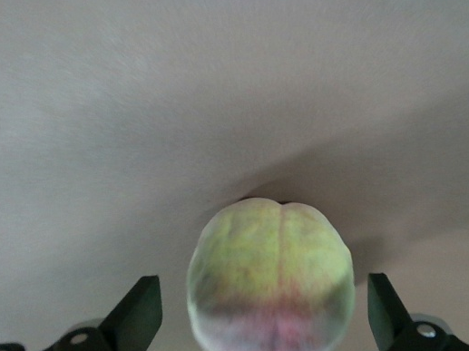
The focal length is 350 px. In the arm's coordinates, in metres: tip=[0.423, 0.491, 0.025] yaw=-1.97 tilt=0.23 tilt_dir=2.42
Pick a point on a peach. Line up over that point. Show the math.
Peach: pixel (270, 277)
Spot straight below the gripper: (264, 280)
Offset right in the image ≈ 0.007 m
Offset up in the image ≈ 0.025 m
Image right, in the arm's axes = (cos(yaw), sin(yaw)) = (cos(-1.97), sin(-1.97)) = (-0.389, -0.921)
Image up, in the arm's axes = (-sin(yaw), cos(yaw)) = (0.921, -0.389)
Move = offset right · image right + offset up · image up = 0.007 · (-0.389, -0.921) + 0.025 · (0.921, -0.389) = (0.020, -0.016) m
Target = tip + move = (0.423, 0.491) + (0.020, -0.016) = (0.443, 0.475) m
Distance to move = √(0.020² + (-0.016)²) = 0.026 m
Lined up to begin with (within 0.02 m)? 0.026 ≥ 0.02, so no
